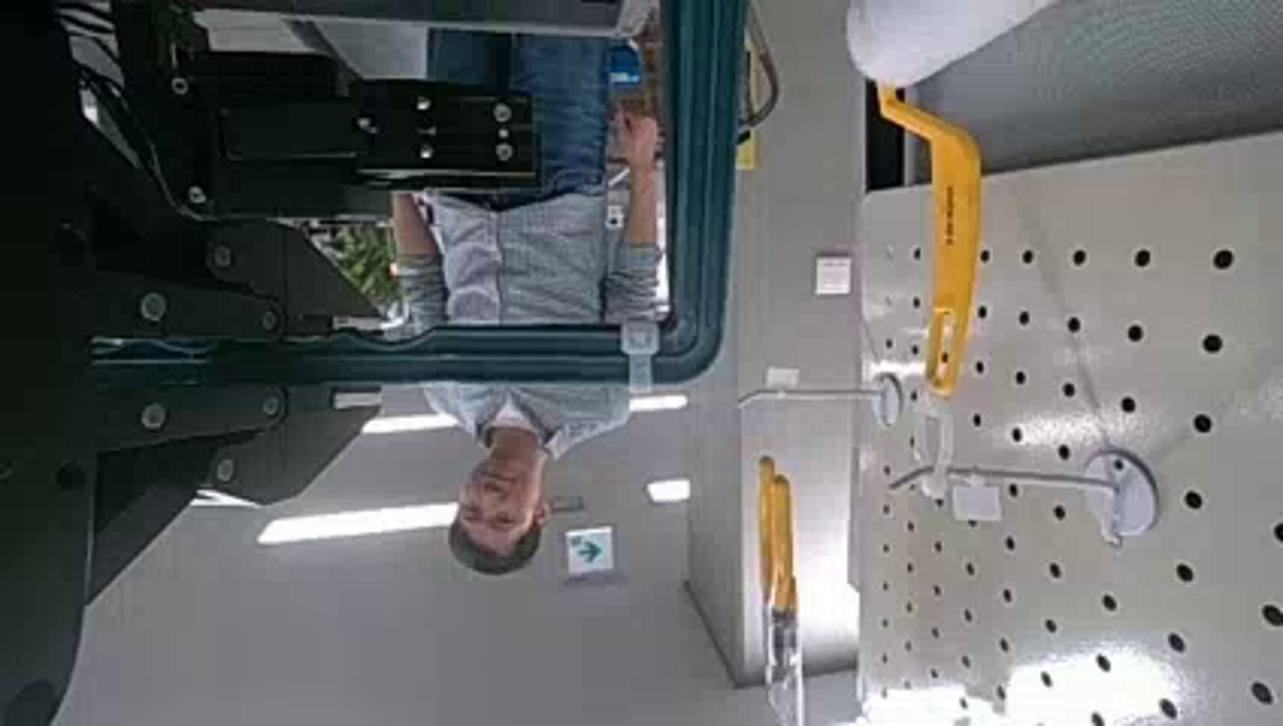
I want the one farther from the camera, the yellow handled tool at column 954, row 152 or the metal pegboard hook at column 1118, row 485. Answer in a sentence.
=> The metal pegboard hook lies farther out.
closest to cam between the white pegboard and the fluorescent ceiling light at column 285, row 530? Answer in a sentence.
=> The white pegboard is closer.
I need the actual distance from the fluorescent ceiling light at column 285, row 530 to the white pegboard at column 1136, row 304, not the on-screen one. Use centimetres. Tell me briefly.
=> About 354 cm.
